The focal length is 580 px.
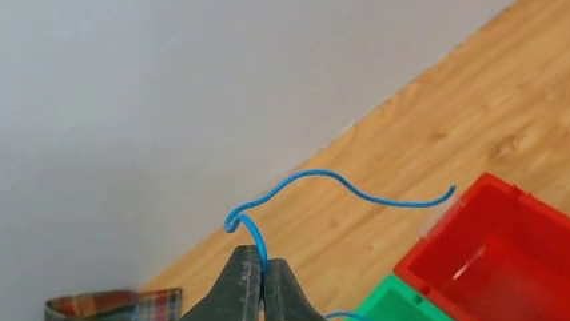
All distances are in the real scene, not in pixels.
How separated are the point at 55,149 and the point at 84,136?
2.9cm

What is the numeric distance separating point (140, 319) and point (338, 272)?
0.233 m

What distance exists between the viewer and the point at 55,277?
609 millimetres

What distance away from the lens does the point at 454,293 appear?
52.4cm

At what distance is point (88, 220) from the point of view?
1.924 feet

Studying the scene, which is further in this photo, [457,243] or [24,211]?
[24,211]

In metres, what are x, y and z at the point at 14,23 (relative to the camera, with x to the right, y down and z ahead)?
(-0.210, -0.106, 0.445)

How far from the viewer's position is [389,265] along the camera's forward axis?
22.40 inches

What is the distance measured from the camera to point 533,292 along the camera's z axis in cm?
49.8

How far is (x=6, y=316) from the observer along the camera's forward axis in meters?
0.606

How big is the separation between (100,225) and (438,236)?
34.3 cm

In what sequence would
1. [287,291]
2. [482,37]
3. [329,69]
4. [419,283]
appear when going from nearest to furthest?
1. [287,291]
2. [419,283]
3. [329,69]
4. [482,37]

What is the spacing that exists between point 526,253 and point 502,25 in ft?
0.965

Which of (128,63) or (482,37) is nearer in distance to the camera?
(128,63)

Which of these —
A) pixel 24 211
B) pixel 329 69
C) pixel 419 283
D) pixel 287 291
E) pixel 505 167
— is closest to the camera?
pixel 287 291

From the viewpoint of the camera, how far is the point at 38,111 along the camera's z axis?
494 millimetres

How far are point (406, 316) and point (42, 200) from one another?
0.357 m

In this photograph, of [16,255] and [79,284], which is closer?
[16,255]

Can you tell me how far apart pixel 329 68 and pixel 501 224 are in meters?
0.238

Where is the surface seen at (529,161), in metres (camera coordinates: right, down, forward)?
(0.240, 0.002, 0.574)

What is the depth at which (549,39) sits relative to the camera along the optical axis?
0.650 m

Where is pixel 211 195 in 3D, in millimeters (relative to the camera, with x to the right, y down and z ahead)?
(-83, 40, 649)

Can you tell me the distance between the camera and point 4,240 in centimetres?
55.1
